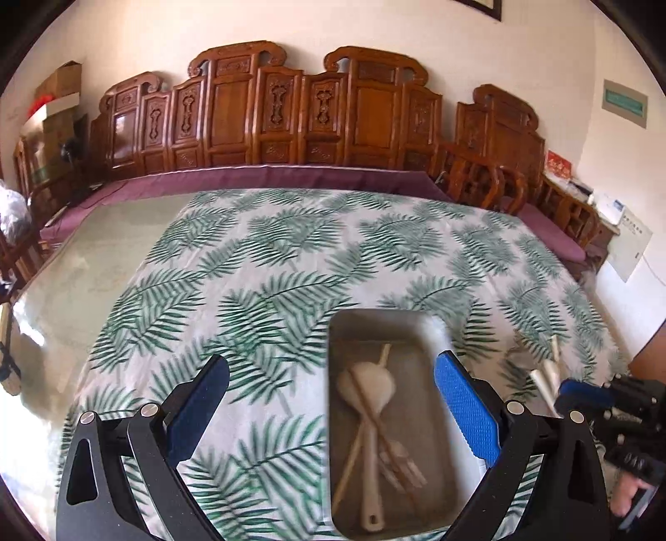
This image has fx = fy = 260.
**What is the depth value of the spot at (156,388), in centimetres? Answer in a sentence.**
That's 20.7 cm.

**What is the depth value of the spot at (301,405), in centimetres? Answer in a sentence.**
That's 22.2 cm.

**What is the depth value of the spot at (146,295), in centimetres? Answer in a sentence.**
That's 30.1 cm.

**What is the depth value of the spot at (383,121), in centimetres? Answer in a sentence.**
That's 102.8 cm.

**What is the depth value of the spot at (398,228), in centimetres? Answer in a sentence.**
That's 48.5 cm.

